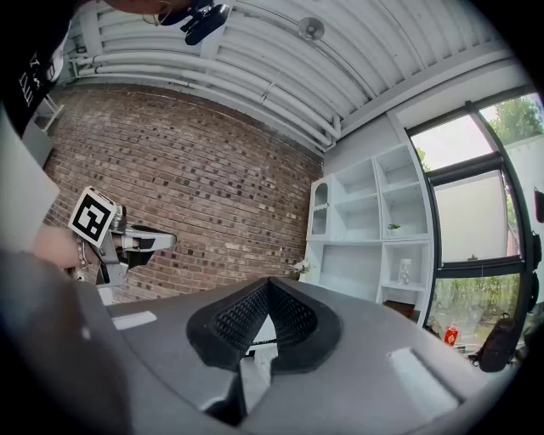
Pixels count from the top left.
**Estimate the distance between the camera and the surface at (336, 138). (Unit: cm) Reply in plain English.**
The surface at (336, 138) is at a depth of 134.0 centimetres.

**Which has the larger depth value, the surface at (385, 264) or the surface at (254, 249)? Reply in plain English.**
Out of the surface at (385, 264) and the surface at (254, 249), the one further from the camera is the surface at (254, 249).

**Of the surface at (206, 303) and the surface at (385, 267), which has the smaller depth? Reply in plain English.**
Out of the surface at (206, 303) and the surface at (385, 267), closest to the camera is the surface at (206, 303).

